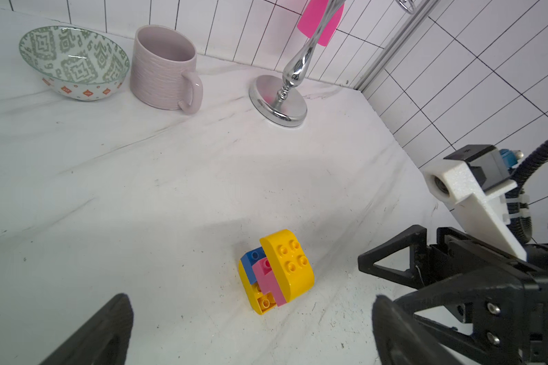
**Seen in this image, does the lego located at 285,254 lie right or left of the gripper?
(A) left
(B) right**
(B)

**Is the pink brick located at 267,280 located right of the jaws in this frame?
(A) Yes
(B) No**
(A)

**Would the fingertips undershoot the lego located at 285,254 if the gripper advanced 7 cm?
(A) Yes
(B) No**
(A)

